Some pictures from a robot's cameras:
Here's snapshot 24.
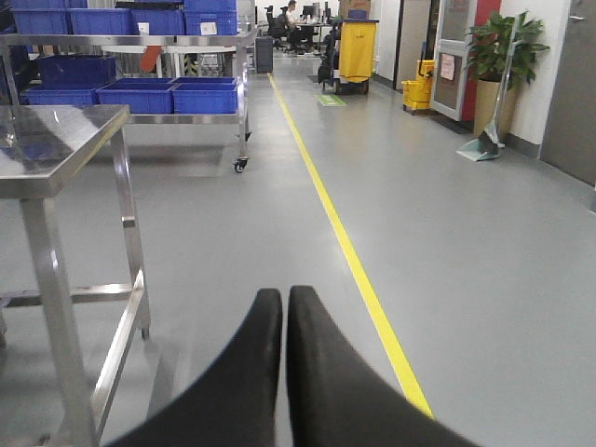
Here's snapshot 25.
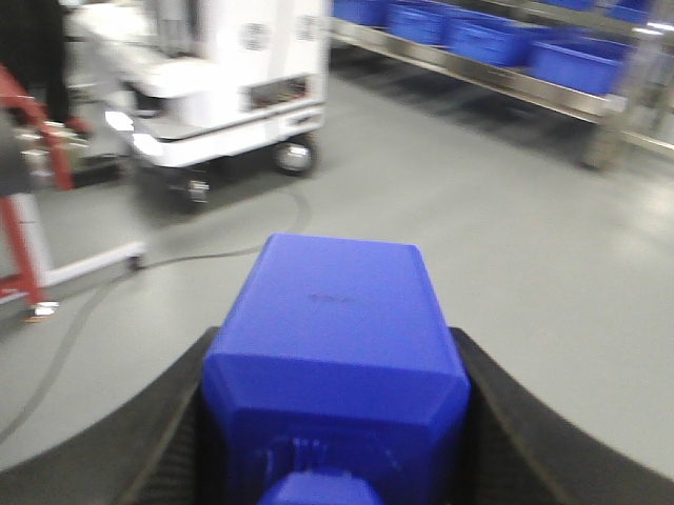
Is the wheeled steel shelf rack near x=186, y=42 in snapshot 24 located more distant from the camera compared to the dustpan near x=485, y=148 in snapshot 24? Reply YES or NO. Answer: NO
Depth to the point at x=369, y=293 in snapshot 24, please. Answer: 1.81 meters
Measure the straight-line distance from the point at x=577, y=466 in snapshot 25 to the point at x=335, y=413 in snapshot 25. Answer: 0.03 meters
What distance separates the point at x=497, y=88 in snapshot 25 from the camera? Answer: 2.56 meters
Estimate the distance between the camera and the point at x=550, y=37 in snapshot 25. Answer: 2.61 meters
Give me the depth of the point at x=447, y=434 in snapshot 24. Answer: 0.06 meters
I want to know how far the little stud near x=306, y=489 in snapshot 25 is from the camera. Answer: 0.08 meters
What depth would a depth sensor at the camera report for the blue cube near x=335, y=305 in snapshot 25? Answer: 0.11 meters
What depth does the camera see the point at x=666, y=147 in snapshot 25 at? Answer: 2.32 meters
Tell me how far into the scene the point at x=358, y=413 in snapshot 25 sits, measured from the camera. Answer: 0.08 meters
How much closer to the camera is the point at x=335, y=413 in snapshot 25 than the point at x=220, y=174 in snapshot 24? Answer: 3.01 meters
